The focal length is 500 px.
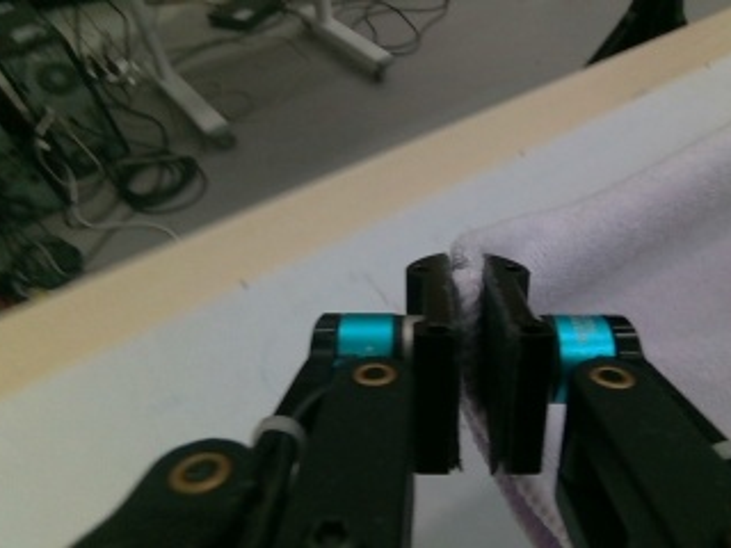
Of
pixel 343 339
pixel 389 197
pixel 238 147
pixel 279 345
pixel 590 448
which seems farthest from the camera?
pixel 238 147

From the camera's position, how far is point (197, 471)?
0.058m

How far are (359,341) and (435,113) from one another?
4.999ft

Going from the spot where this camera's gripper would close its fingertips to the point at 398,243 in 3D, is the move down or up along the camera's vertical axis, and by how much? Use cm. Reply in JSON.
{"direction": "up", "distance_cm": 2.5}

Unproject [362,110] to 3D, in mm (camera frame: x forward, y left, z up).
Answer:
(1549, 8, 508)

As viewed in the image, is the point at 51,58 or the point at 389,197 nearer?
the point at 389,197

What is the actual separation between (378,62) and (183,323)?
5.129ft

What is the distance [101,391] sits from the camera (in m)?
0.243

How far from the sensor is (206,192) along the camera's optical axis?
1.352 metres

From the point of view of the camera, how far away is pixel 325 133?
1488 mm

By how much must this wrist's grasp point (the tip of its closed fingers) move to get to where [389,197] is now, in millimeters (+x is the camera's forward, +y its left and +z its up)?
(207, 5, 57)

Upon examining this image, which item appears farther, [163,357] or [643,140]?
[643,140]

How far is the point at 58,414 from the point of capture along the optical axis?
23.8 cm

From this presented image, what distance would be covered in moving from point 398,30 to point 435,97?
0.470 meters

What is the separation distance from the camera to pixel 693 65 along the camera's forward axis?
405 mm

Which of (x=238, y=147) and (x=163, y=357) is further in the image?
(x=238, y=147)

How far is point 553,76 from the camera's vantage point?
158.9cm

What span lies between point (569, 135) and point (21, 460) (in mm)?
359

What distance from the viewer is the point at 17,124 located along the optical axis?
1.285 meters

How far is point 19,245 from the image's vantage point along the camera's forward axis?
4.059 feet

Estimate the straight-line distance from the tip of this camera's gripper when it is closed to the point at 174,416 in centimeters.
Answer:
16.9

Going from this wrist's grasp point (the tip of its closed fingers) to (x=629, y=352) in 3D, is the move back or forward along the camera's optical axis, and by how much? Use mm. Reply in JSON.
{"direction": "back", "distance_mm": 36}

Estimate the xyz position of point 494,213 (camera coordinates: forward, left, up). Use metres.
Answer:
(0.293, -0.078, 0.037)

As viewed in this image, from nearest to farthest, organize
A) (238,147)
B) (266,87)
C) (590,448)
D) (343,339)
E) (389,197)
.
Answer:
(590,448)
(343,339)
(389,197)
(238,147)
(266,87)

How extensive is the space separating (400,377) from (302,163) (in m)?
1.384

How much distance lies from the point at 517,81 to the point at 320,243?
1.524 meters

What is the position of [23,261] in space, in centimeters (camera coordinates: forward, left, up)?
(120.3, 77.3, 2.9)
